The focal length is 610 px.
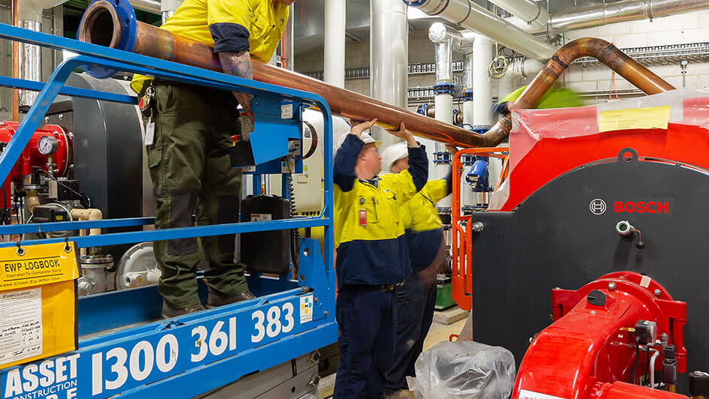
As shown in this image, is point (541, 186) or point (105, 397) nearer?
point (105, 397)

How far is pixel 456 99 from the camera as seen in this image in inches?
308

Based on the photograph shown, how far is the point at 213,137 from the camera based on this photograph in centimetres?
234

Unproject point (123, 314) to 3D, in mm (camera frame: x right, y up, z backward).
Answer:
(-943, -475, -2450)

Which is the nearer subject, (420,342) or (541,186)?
(541,186)

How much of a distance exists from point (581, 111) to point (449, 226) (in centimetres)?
412

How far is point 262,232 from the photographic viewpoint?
2.62m

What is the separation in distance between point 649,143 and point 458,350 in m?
1.09

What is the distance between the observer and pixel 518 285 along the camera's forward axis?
2.31 meters

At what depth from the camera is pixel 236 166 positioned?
2.49 meters

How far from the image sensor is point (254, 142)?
2.18 meters

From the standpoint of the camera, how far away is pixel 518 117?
257 cm

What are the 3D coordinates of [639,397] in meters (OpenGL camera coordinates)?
(0.61, -0.43, -1.30)

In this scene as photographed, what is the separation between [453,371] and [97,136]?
1.88 m

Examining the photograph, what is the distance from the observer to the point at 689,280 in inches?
80.5

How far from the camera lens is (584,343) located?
55.8 inches

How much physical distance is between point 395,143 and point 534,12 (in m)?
3.34

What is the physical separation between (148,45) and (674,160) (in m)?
1.77

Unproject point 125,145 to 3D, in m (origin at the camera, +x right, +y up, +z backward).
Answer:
(-1.01, 0.23, -2.71)

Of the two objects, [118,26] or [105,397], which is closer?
[105,397]

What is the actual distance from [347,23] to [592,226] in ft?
23.4

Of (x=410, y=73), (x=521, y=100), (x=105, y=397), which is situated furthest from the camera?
(x=410, y=73)

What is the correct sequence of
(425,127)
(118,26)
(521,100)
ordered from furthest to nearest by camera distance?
(521,100)
(425,127)
(118,26)
